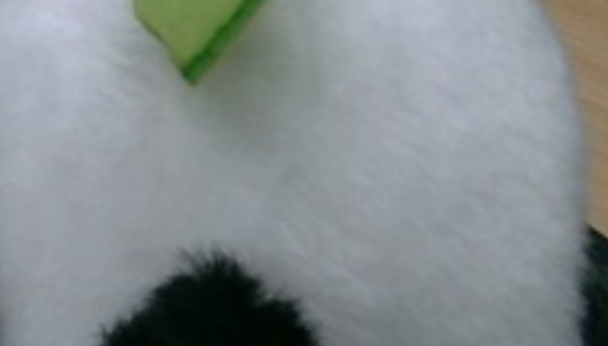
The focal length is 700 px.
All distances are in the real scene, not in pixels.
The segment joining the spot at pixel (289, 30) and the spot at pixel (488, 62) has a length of 2.1 centimeters.
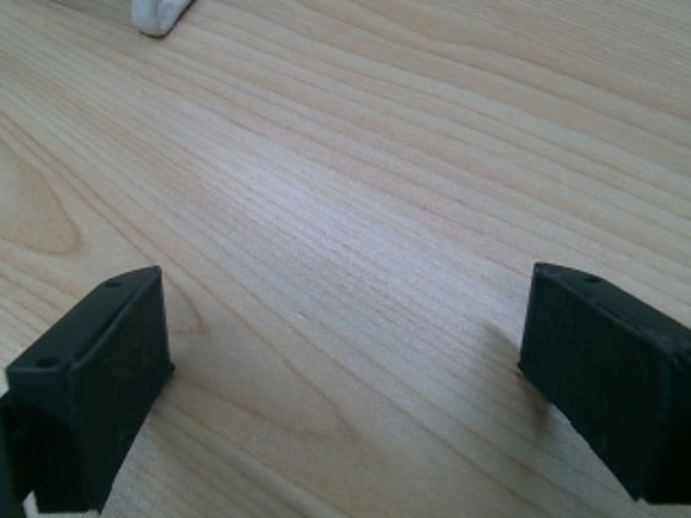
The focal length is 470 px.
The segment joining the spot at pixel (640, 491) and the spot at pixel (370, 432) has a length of 4.6 centimeters.
